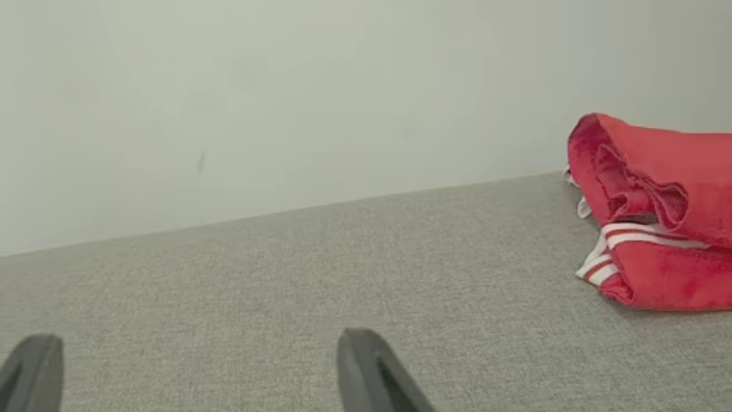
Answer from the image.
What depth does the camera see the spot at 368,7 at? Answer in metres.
The spot at 368,7 is at a depth of 0.591 m.
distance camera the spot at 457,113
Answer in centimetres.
The spot at 457,113 appears at a camera distance of 62.3 cm.
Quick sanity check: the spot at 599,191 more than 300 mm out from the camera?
yes
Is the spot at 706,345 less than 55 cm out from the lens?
yes
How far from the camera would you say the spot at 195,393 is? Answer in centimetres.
In camera coordinates, the spot at 195,393 has a depth of 27.0 cm.
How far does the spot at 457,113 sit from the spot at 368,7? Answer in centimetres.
Taking depth into account, the spot at 368,7 and the spot at 457,113 are 11.3 cm apart.
